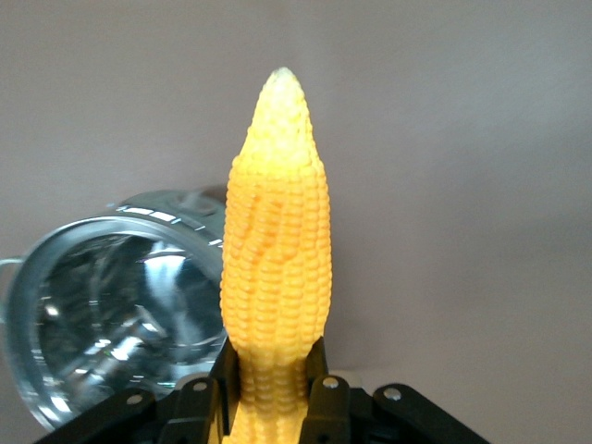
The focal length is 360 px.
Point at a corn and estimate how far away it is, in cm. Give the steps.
Location: (276, 275)
Opposite edges: (223, 256), (330, 256)
Size in pixels = 330 - 223 = 107 px
Real size ≈ 4.0 cm
Depth = focal length · real size / size in pixels = 360 · 4.0 / 107 = 13.5 cm
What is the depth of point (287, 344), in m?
0.130
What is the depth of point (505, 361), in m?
0.389
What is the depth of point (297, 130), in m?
0.124
